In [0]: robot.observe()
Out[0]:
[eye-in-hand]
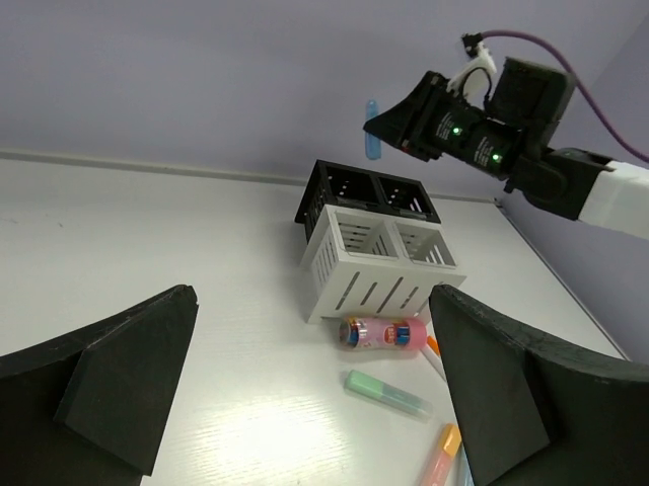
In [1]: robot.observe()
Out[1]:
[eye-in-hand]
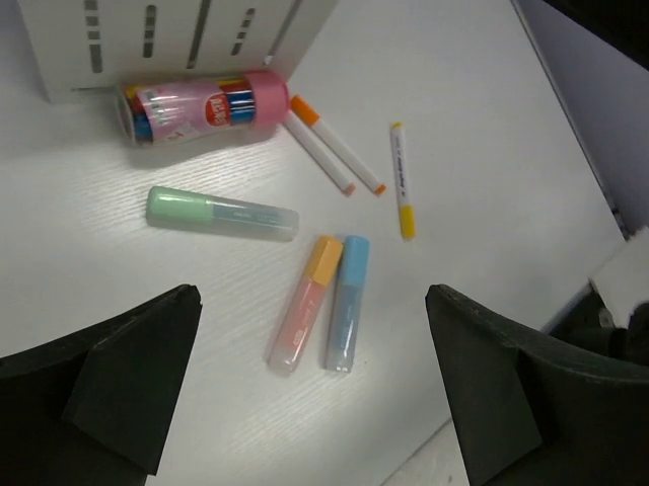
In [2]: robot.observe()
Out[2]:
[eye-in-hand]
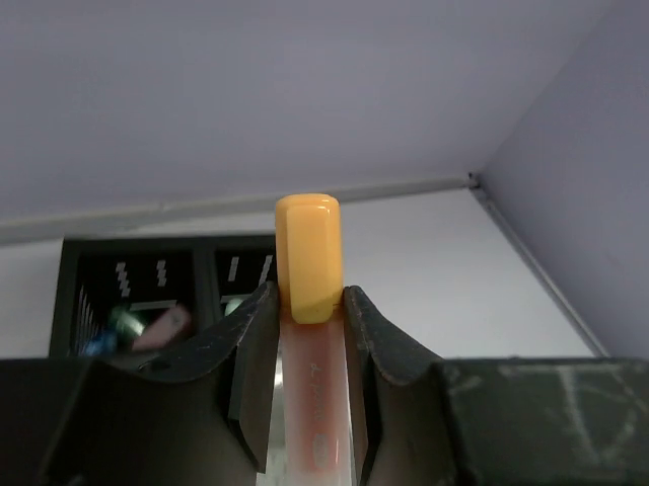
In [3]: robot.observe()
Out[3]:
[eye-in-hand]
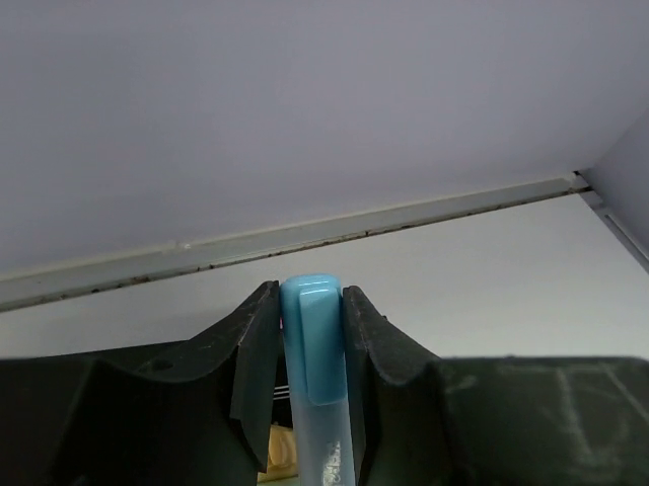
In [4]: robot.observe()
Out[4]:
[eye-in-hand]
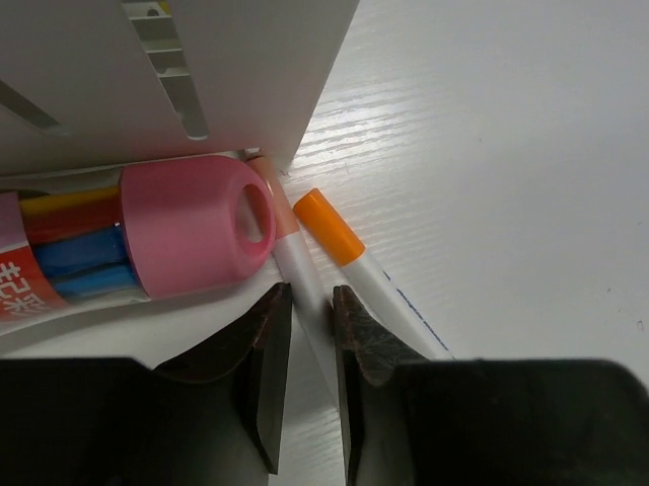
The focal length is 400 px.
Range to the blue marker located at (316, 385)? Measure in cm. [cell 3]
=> 13.9 cm
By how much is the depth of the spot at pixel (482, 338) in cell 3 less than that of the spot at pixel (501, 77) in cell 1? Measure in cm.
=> 16.2 cm
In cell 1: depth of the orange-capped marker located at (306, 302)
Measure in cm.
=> 32.3 cm
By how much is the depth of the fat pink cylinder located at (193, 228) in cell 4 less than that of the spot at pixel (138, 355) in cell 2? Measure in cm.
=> 14.1 cm
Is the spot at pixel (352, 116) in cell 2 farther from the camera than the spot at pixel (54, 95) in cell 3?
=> Yes
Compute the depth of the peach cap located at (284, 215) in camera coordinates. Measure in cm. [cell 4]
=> 14.7 cm
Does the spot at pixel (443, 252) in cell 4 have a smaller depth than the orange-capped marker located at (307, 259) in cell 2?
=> No
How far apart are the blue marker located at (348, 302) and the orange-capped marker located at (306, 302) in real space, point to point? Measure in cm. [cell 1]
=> 3.8 cm
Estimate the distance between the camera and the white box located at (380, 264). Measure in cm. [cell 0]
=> 48.4 cm
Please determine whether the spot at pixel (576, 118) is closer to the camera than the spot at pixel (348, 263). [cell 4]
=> No
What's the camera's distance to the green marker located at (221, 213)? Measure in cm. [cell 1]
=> 30.2 cm
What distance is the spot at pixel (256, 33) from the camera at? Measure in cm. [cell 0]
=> 60.2 cm
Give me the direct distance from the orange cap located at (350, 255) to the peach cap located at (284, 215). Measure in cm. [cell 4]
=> 2.9 cm
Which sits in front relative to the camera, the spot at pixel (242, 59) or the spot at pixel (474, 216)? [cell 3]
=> The spot at pixel (242, 59)
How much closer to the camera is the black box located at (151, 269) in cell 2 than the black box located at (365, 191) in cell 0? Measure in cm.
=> 32.9 cm
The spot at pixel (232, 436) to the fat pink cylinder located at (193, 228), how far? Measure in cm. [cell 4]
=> 6.2 cm
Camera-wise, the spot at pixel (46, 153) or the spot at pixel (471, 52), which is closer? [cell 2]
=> The spot at pixel (46, 153)
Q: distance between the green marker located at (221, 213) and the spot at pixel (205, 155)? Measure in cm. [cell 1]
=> 5.6 cm
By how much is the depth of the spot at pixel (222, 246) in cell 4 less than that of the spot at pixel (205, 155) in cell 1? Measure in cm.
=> 20.9 cm
